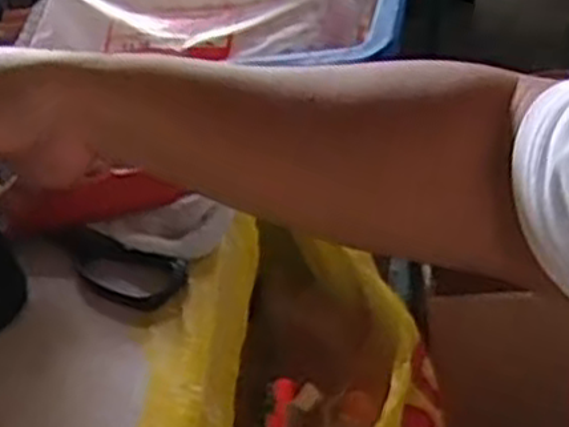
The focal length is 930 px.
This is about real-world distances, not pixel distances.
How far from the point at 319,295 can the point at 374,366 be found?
6.2 centimetres

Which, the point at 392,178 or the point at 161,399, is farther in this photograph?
the point at 161,399

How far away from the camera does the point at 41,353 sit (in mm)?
495

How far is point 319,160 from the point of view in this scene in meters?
0.419

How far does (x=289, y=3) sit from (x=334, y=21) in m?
0.042

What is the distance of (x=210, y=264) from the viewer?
0.518 metres

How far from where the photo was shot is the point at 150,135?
0.434 meters

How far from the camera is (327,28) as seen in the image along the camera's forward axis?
746 millimetres

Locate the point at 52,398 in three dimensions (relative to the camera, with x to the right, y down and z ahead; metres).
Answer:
(-0.117, 0.093, 0.468)

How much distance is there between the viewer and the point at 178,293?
50.3cm

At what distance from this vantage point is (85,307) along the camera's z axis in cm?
51.1

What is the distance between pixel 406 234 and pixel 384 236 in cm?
1.0

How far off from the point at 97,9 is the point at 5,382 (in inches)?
16.52

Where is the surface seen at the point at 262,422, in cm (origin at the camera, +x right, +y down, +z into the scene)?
(-1.5, 13.6, 61.1)

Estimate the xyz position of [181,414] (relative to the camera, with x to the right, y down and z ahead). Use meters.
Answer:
(-0.050, 0.097, 0.453)

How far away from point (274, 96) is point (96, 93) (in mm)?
83

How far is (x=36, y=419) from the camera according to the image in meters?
0.459

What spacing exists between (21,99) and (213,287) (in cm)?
14.9

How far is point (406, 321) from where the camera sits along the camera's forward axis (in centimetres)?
59.0
